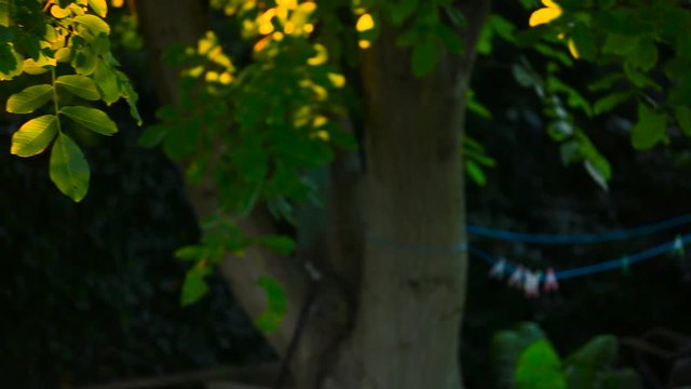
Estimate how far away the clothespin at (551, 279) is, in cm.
660.9
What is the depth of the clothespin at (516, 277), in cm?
787.5
